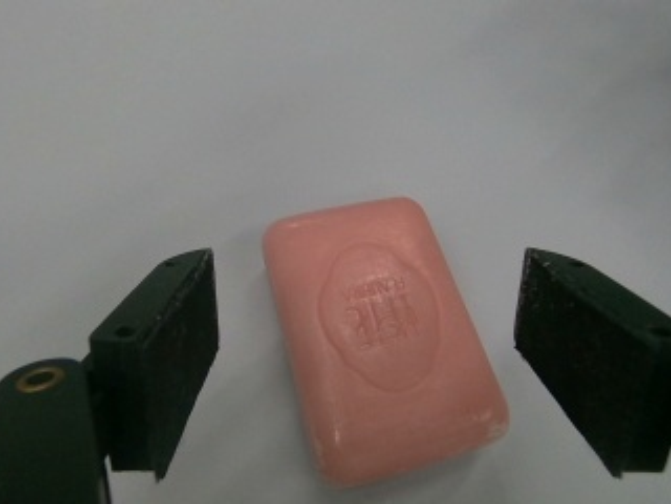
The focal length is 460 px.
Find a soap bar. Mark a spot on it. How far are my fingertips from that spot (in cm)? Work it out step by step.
Where the fingertips would meet: at (357, 282), depth: about 11.4 cm
Soap bar: at (403, 406), depth: about 11.3 cm
Forward = object depth - fingertip depth = 11.3 - 11.4 = -0.1 cm
Right of the fingertips: about 1.1 cm
Down from the fingertips: about 3.1 cm
Straight-line distance = sqrt(forward^2 + right^2 + down^2) = sqrt((-0.1)^2 + 1.1^2 + 3.1^2) = 3.3 cm
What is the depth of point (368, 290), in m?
0.126
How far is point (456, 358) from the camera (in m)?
0.118
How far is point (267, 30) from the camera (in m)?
0.213
